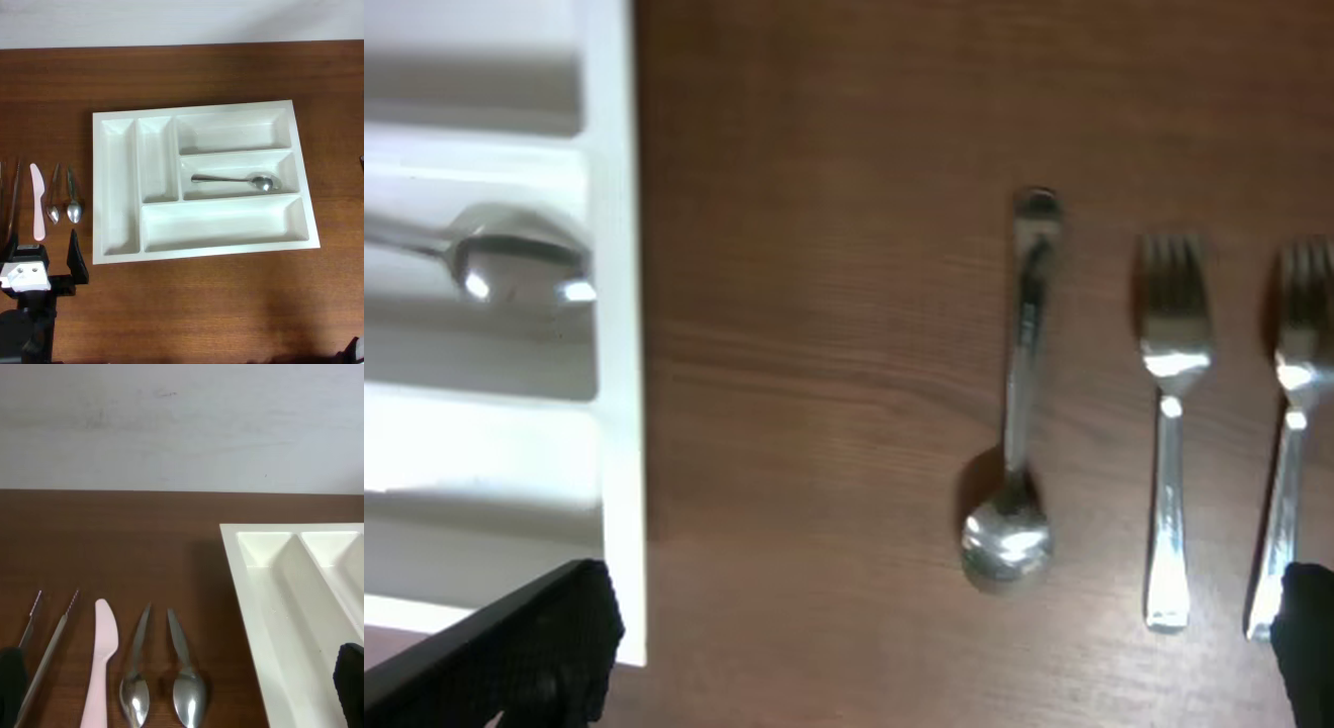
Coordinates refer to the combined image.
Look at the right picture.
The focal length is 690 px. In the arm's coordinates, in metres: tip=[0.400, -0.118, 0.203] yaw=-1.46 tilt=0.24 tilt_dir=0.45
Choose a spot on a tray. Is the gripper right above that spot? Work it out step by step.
Tray: at (477, 179)
Where the gripper would land: (979, 322)
Gap right in the picture ≈ -0.223 m
Gap up in the picture ≈ 0.060 m
Picture right, in the arm's axes = (cos(yaw), sin(yaw)) = (cos(-1.46), sin(-1.46)) = (0.111, -0.994)
Picture up, in the arm's axes = (-sin(yaw), cos(yaw)) = (0.994, 0.111)
Move = gap right × picture right + gap up × picture up = -0.223 × (0.111, -0.994) + 0.060 × (0.994, 0.111) = (0.035, 0.228) m
New position = tip + move = (0.400, -0.118) + (0.035, 0.228) = (0.435, 0.110) m
Distance to move = √(0.035² + 0.228²) = 0.231 m
Lined up (within 0.02 m)? 0.231 ≥ 0.02, so no
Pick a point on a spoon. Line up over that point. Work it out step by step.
Spoon: at (1015, 429)
Where the gripper would land: (979, 322)
Gap right in the picture ≈ 0.018 m
Gap up in the picture ≈ -0.048 m
Picture right, in the arm's axes = (cos(yaw), sin(yaw)) = (cos(-1.46), sin(-1.46)) = (0.111, -0.994)
Picture up, in the arm's axes = (-sin(yaw), cos(yaw)) = (0.994, 0.111)
Move = gap right × picture right + gap up × picture up = 0.018 × (0.111, -0.994) + (-0.048) × (0.994, 0.111) = (-0.046, -0.023) m
New position = tip + move = (0.400, -0.118) + (-0.046, -0.023) = (0.354, -0.141) m
Distance to move = √((-0.046)² + (-0.023)²) = 0.051 m
Lined up to begin with (within 0.02 m)? 0.051 ≥ 0.02, so no
